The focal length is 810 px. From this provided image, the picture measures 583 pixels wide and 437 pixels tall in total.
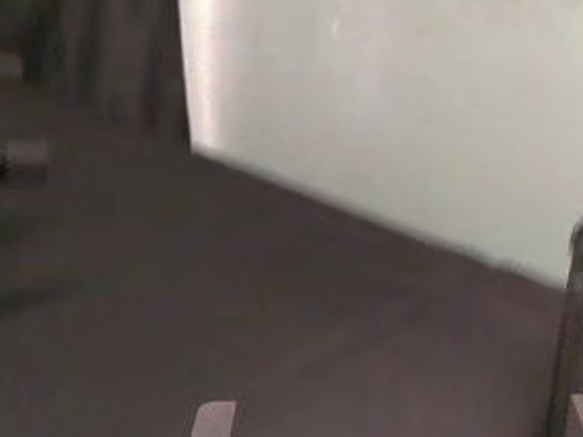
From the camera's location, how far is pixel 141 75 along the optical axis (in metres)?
1.04

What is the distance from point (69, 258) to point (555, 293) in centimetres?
28.9

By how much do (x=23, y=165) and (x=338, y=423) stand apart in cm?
18.2

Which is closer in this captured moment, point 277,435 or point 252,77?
point 277,435

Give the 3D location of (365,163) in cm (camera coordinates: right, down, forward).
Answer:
(8.9, -6.6, 96.4)

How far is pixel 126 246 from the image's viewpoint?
51.9 centimetres

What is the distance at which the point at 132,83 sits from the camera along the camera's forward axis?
1038 mm

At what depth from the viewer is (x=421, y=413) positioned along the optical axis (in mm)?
365

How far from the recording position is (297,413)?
1.192ft

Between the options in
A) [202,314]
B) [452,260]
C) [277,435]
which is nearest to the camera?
[277,435]

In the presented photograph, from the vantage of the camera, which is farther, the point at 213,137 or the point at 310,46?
the point at 213,137

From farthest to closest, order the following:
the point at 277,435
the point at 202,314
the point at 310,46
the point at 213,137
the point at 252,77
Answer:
the point at 213,137
the point at 252,77
the point at 310,46
the point at 202,314
the point at 277,435

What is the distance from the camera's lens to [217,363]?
1.301 ft

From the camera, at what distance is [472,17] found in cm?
80.6

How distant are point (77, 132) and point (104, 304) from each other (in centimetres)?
32.4

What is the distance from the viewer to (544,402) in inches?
14.68

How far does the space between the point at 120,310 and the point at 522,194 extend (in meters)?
0.50

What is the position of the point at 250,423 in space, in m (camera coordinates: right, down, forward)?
(-0.017, 0.087, 0.355)

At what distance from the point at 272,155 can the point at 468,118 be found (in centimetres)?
31.5

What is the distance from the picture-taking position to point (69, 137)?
720 millimetres

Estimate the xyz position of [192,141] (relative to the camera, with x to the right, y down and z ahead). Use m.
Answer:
(-0.139, -0.111, 1.156)

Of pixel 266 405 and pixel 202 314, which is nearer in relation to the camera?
pixel 266 405

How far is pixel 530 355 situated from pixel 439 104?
1.624 ft
